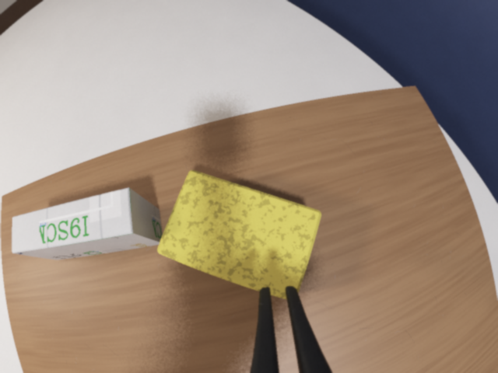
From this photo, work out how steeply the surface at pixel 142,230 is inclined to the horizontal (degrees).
90°.

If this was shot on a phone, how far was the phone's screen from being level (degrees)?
18°.

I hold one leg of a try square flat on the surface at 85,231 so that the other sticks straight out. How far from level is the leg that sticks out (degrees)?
90°.

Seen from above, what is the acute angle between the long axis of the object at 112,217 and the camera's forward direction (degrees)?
79°.

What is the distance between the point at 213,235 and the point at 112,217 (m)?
0.062 metres.

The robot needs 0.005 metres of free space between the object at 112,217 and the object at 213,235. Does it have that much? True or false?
True.

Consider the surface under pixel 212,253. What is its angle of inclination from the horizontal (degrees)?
0°.

